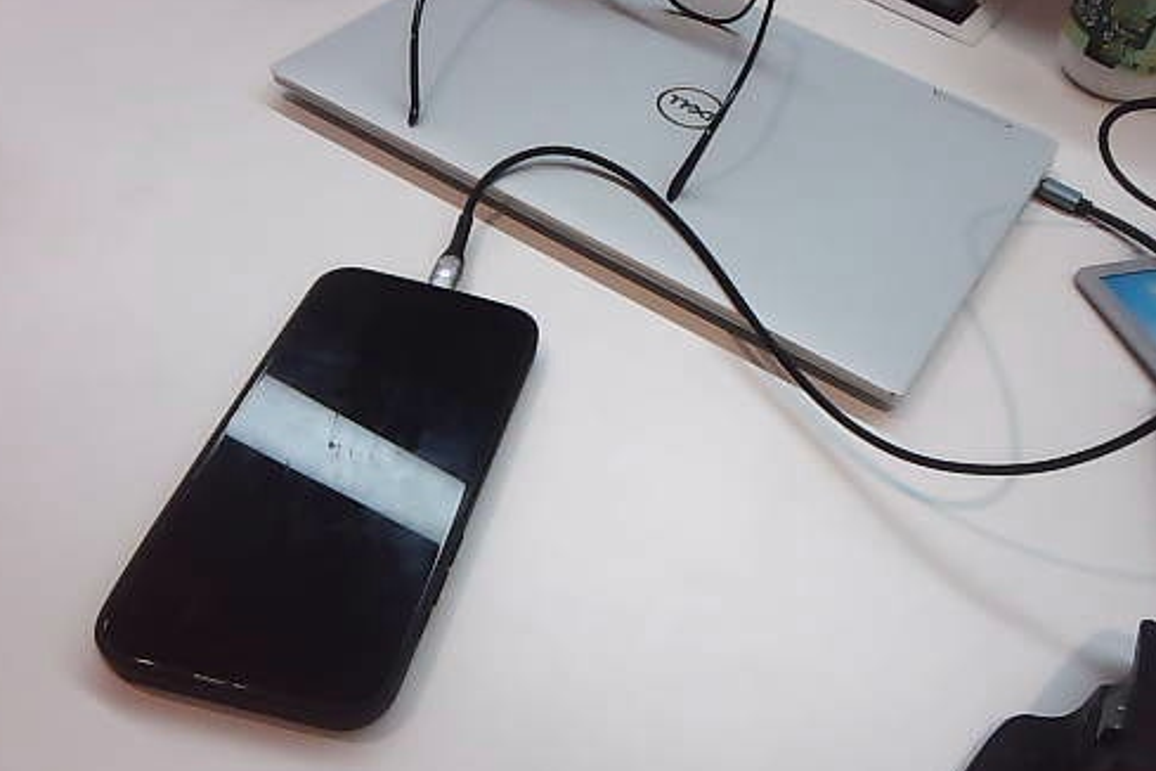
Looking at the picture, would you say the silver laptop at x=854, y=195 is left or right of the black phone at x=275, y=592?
right

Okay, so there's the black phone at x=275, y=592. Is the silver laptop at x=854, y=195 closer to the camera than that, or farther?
farther

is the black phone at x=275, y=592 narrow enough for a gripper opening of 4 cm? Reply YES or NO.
NO

